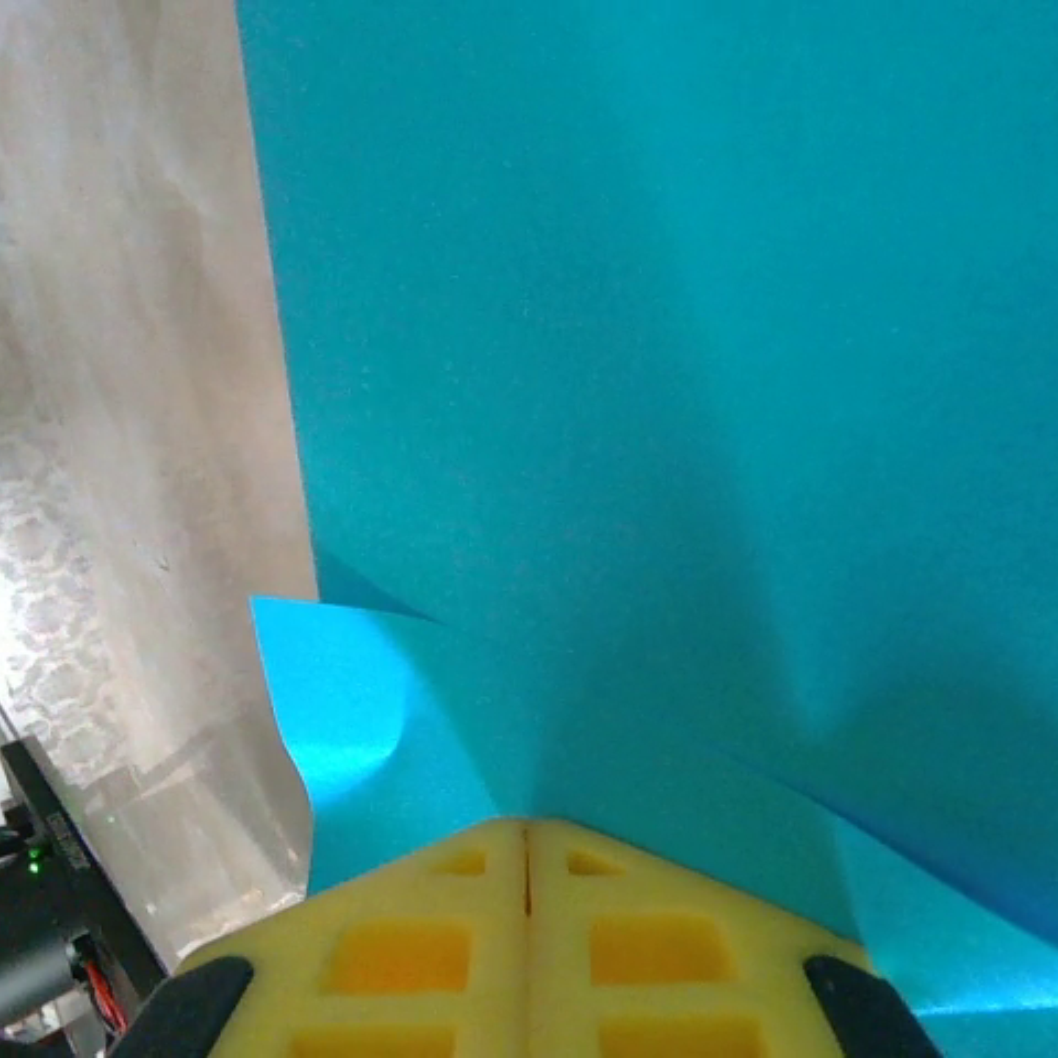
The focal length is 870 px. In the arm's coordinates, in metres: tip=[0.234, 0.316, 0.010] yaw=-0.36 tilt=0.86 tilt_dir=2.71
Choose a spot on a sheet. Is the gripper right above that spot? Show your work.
Sheet: pixel (741, 397)
Going straight down, the gripper lands at: (548, 851)
Gap right in the picture ~ 0.019 m
Gap up in the picture ~ 0.053 m
Picture right, in the arm's axes = (cos(yaw), sin(yaw)) = (cos(-0.36), sin(-0.36)) = (0.936, -0.352)
Picture up, in the arm's axes = (-sin(yaw), cos(yaw)) = (0.352, 0.936)
Move = gap right * picture right + gap up * picture up = 0.019 * (0.936, -0.352) + 0.053 * (0.352, 0.936) = (0.036, 0.043) m
Target = tip + move = (0.234, 0.316) + (0.036, 0.043) = (0.270, 0.359) m
Distance to move = sqrt(0.036**2 + 0.043**2) = 0.056 m
Lined up (within 0.02 m)? 0.056 >= 0.02, so no
